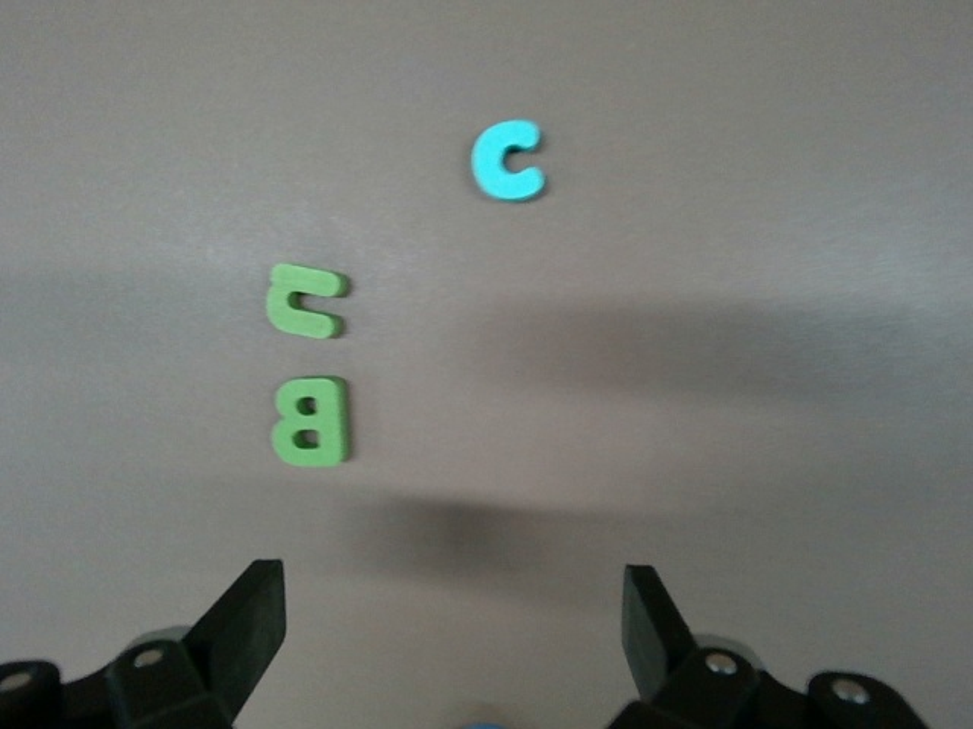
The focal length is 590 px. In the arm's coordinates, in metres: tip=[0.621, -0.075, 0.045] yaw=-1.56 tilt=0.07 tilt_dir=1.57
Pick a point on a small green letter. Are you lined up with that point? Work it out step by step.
Small green letter: at (309, 436)
Going straight down, the gripper lands at: (472, 530)
Offset right in the picture ≈ -0.059 m
Offset up in the picture ≈ 0.036 m
Picture right, in the arm's axes = (cos(yaw), sin(yaw)) = (cos(-1.56), sin(-1.56)) = (0.011, -1.000)
Picture up, in the arm's axes = (-sin(yaw), cos(yaw)) = (1.000, 0.011)
Move = offset right × picture right + offset up × picture up = -0.059 × (0.011, -1.000) + 0.036 × (1.000, 0.011) = (0.035, 0.059) m
Goal = tip + move = (0.621, -0.075) + (0.035, 0.059) = (0.656, -0.016) m
Distance to move = √(0.035² + 0.059²) = 0.069 m
Lined up (within 0.02 m)? 0.069 ≥ 0.02, so no
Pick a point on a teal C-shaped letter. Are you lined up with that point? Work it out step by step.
Teal C-shaped letter: at (514, 135)
Going straight down, the gripper lands at: (472, 530)
Offset right in the picture ≈ 0.018 m
Offset up in the picture ≈ 0.135 m
Picture right, in the arm's axes = (cos(yaw), sin(yaw)) = (cos(-1.56), sin(-1.56)) = (0.011, -1.000)
Picture up, in the arm's axes = (-sin(yaw), cos(yaw)) = (1.000, 0.011)
Move = offset right × picture right + offset up × picture up = 0.018 × (0.011, -1.000) + 0.135 × (1.000, 0.011) = (0.135, -0.017) m
Goal = tip + move = (0.621, -0.075) + (0.135, -0.017) = (0.756, -0.092) m
Distance to move = √(0.135² + (-0.017)²) = 0.136 m
Lined up (within 0.02 m)? 0.136 ≥ 0.02, so no
